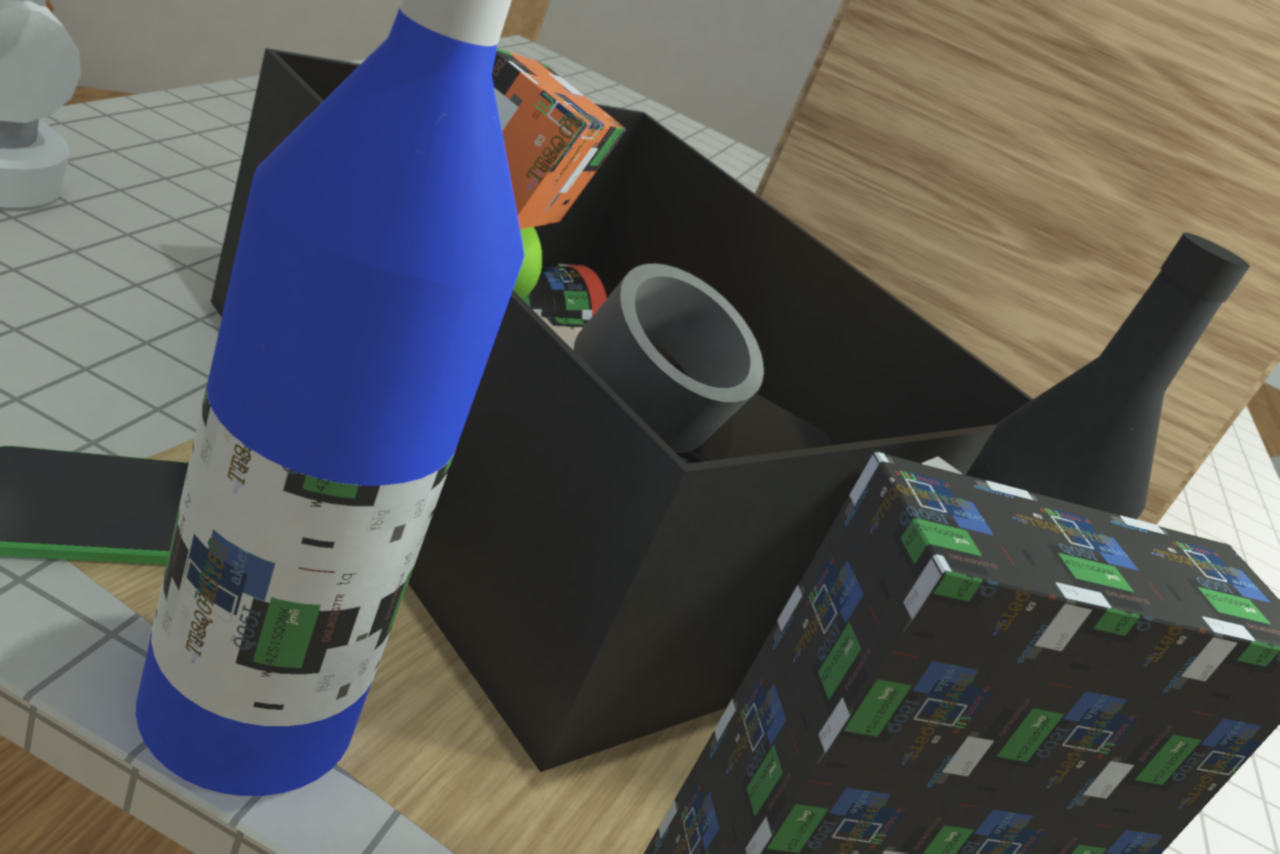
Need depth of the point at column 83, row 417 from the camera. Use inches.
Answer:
23.3
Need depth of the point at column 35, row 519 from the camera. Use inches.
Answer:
20.0
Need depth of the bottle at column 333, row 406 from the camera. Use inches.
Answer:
13.9
